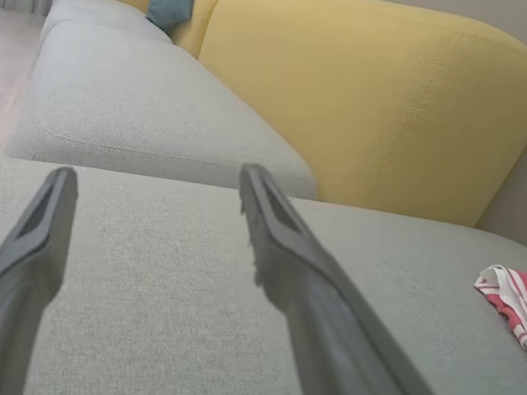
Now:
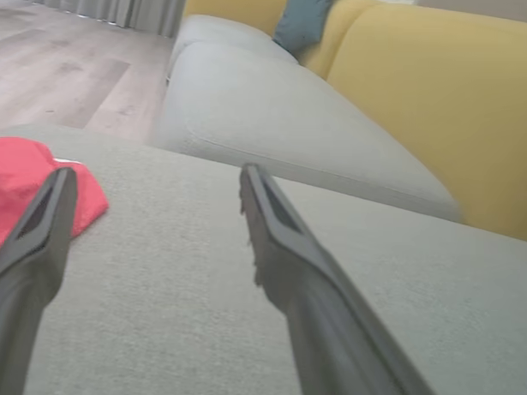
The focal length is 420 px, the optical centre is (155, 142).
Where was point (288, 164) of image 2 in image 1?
[152, 155]
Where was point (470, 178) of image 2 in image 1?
[326, 150]
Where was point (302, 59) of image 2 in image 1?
[175, 37]
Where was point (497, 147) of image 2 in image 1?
[347, 120]
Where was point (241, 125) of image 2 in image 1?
[101, 116]
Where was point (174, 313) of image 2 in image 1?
out of view
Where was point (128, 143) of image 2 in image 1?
out of view
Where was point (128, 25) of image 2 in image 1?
out of view
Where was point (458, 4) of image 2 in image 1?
out of view
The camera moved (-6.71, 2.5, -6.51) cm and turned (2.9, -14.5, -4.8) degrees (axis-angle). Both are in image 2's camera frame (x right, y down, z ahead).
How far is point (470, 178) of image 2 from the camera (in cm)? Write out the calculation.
Match in image 1: (326, 150)
Lens distortion: too large to triangulate
Depth by eye: about 80.7 cm
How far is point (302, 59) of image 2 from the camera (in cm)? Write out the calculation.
Match in image 1: (175, 37)
Lens distortion: small
With the camera's turn undone = (175, 37) rotated by (-2.9, 14.5, 4.8) degrees = (293, 62)
Parallax in x = 293 - 302 = -9 px, too small to triangulate
Depth by eye: about 201.3 cm
